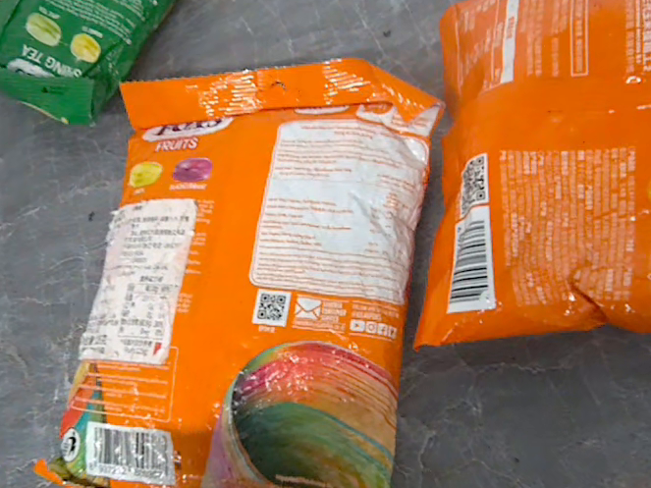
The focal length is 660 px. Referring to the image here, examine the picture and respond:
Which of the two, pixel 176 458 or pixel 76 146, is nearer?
pixel 176 458

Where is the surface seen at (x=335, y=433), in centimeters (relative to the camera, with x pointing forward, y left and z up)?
(20.9, -0.3, -5.7)

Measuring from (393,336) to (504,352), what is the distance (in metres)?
0.038

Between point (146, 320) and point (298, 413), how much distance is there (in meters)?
0.065

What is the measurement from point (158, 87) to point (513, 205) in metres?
0.154

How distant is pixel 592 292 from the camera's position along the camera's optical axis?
198 millimetres

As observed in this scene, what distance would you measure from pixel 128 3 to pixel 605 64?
20.8 centimetres

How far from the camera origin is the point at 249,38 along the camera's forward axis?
0.316 meters

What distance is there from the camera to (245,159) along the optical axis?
250 mm

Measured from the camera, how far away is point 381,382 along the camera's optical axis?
0.214m

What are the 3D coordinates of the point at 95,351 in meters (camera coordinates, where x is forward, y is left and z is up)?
(0.243, 0.085, -0.038)

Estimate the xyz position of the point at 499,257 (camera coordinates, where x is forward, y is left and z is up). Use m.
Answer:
(0.206, -0.053, -0.005)

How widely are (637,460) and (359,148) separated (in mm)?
130

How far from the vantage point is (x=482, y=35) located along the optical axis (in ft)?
0.799

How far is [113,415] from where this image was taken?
0.231 m

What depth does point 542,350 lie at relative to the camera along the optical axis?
21.9 centimetres

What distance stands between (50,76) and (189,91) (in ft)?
0.243

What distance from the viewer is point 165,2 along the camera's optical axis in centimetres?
32.0

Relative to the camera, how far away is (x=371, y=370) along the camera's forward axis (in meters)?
0.214

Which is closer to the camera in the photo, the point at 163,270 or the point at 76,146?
the point at 163,270
